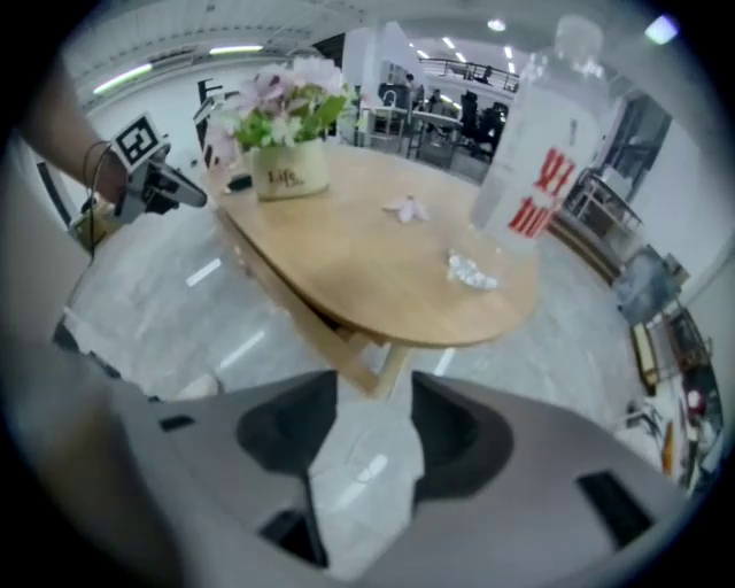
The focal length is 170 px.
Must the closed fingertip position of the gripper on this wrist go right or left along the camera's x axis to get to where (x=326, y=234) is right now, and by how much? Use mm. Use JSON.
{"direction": "left", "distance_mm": 43}

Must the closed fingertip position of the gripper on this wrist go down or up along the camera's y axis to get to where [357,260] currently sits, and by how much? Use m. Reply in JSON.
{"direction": "up", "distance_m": 0.082}

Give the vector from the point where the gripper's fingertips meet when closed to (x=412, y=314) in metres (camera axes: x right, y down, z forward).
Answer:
(0.040, -0.034, 0.027)

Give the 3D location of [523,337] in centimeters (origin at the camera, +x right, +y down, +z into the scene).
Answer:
(71.4, 22.2, 64.6)

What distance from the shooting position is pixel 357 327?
129 mm

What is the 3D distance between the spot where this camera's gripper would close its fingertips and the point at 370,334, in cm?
3.1

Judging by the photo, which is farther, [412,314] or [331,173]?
[331,173]

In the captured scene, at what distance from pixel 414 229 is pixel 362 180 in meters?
0.17

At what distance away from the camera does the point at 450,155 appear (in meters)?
2.30

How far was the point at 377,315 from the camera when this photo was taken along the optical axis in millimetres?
130

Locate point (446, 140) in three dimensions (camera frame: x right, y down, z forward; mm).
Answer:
(1235, -2475, 2200)

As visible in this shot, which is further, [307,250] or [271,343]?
[271,343]

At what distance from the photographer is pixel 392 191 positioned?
0.893 feet

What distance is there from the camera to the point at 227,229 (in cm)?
21.0

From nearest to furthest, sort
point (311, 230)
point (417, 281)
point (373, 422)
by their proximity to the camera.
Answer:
point (417, 281) → point (311, 230) → point (373, 422)

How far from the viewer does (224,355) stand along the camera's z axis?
494 mm

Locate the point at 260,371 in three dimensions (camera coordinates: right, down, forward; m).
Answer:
(-0.371, 0.272, 0.487)

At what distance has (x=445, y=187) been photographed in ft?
1.05

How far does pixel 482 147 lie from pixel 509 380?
3.90m

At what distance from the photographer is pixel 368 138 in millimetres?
2915

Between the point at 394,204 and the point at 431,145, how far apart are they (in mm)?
3341

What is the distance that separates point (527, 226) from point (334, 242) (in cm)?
17.6

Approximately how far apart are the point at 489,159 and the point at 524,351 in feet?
11.98

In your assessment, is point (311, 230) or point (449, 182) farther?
point (449, 182)

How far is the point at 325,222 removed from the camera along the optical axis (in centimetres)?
19.9

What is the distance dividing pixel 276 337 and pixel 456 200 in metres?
0.67

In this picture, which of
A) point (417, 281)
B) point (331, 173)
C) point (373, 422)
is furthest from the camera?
point (373, 422)
